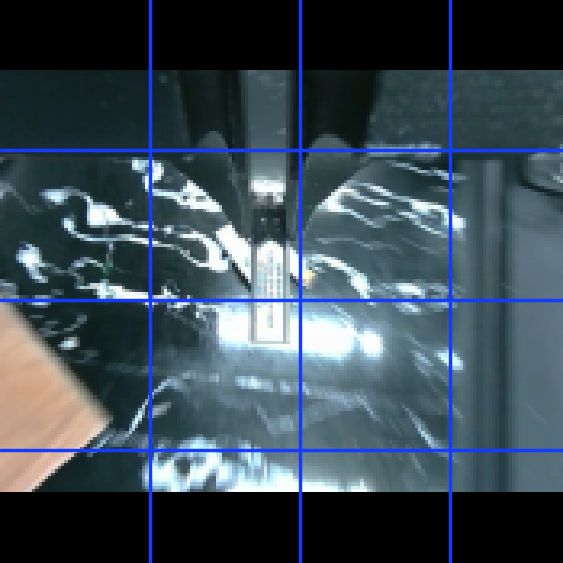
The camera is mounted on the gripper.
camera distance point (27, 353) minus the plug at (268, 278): 7.2 cm
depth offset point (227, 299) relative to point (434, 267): -4.5 cm
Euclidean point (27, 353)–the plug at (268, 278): 15.7 cm
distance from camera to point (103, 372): 22.9 cm
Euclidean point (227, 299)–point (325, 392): 8.9 cm
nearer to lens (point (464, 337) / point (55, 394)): point (55, 394)
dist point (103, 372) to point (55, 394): 2.8 cm
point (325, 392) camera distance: 26.3 cm
